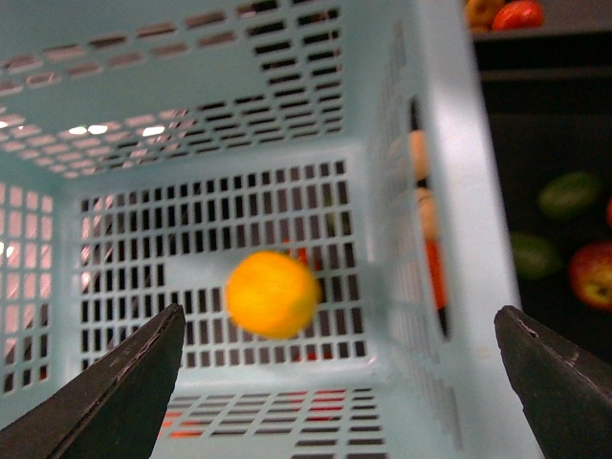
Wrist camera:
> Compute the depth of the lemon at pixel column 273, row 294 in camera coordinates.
Roughly 28.2 cm from the viewpoint.
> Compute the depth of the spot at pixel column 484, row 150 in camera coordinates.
Roughly 13.8 cm from the viewpoint.
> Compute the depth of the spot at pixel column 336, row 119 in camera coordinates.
Roughly 31.6 cm from the viewpoint.
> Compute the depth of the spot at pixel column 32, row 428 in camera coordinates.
Roughly 6.0 cm from the viewpoint.
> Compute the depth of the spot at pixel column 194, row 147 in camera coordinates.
Roughly 34.0 cm from the viewpoint.
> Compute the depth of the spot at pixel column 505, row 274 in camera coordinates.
Roughly 12.9 cm from the viewpoint.
